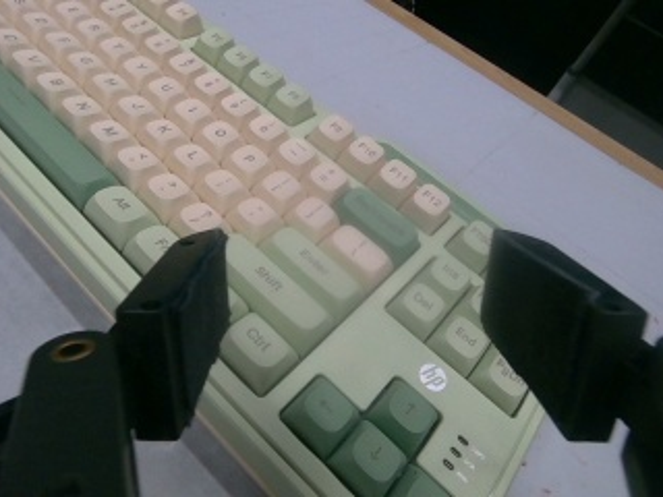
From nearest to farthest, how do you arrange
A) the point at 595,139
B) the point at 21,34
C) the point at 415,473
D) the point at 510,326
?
the point at 510,326, the point at 415,473, the point at 21,34, the point at 595,139

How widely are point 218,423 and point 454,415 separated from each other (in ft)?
0.25

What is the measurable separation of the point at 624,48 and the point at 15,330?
1686mm

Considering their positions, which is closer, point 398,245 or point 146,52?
point 398,245

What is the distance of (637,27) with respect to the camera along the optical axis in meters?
1.32

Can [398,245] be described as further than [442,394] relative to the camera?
Yes

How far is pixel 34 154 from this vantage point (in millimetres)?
168

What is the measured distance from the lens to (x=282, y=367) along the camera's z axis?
14.1 centimetres

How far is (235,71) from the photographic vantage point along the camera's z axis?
0.23m

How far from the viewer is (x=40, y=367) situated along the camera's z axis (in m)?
0.06

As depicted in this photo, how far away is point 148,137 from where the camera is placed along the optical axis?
185 millimetres

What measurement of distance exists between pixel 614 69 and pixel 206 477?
1676 mm

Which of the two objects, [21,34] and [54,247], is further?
[21,34]

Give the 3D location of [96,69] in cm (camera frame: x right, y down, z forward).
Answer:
(-10.8, -8.2, 20.2)

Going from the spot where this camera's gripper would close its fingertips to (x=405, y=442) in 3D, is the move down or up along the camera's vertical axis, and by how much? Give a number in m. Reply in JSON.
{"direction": "down", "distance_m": 0.052}

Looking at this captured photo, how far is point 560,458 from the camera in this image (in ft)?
0.60

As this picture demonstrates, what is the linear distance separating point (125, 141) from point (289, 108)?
0.255ft

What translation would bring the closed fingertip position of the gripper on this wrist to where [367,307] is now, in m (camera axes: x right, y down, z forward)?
(0.007, 0.015, 0.055)

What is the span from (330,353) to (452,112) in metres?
0.26

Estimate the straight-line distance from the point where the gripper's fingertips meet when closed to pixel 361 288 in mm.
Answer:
57

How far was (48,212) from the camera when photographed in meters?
0.16

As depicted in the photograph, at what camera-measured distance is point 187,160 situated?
181 mm

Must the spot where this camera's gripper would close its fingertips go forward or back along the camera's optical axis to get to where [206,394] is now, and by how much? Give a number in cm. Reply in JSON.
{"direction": "forward", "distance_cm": 2.3}

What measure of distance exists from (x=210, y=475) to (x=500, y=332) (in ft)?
0.33

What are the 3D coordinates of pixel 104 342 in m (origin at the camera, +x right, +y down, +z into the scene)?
(-0.034, 0.014, 0.067)

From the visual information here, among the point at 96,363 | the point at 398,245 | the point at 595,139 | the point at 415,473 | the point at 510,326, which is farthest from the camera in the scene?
the point at 595,139

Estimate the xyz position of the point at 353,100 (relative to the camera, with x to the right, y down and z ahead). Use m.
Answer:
(0.015, -0.103, 0.313)
